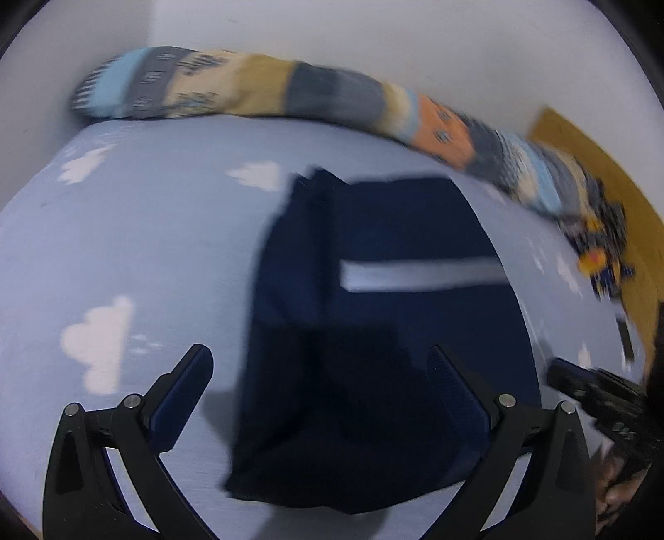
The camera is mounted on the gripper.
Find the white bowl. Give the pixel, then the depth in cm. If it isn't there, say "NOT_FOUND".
NOT_FOUND
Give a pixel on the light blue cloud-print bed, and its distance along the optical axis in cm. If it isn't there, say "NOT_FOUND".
(145, 249), 22.5 cm
